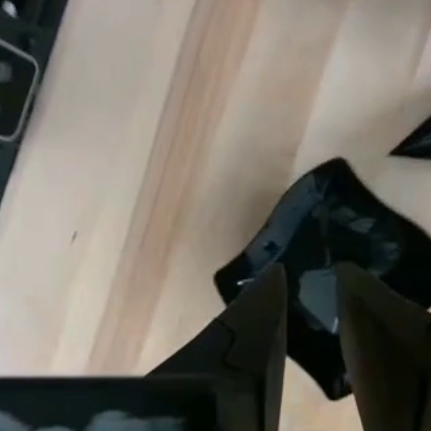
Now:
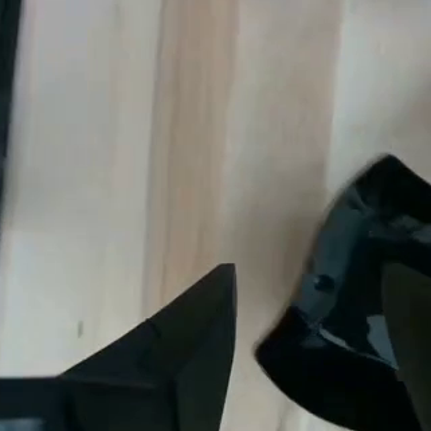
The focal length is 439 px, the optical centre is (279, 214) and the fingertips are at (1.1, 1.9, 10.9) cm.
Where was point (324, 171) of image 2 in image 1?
[293, 158]
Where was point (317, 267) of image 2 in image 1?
[270, 230]
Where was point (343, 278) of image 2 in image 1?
[287, 243]
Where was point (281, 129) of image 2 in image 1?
[268, 117]
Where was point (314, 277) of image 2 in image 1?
[266, 240]
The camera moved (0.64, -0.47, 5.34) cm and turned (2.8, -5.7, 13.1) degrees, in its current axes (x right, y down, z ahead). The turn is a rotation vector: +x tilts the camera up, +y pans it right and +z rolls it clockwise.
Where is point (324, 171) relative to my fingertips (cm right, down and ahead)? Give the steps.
In image 1: (293, 158)
Lens distortion: small
With the camera's turn undone = (293, 158) rotated by (-2.8, 5.7, -13.1) degrees = (326, 173)
Shift in x = 326 - 324 = 2 px, too small to triangulate
Estimated depth ~ 18.0 cm
Right of the camera = (x - centre x) * depth / focal length = (324 - 279) * 18.0 / 439 = 1.8 cm
Down from the camera = (y - centre y) * depth / focal length = (171 - 214) * 18.0 / 439 = -1.8 cm
From the fingertips = (right, down, depth) - fingertips = (1.8, -1.8, 18.0) - (1.1, 1.9, 10.9) = (0.7, -3.7, 7.1) cm
Would closing now pinch that exact spot? no
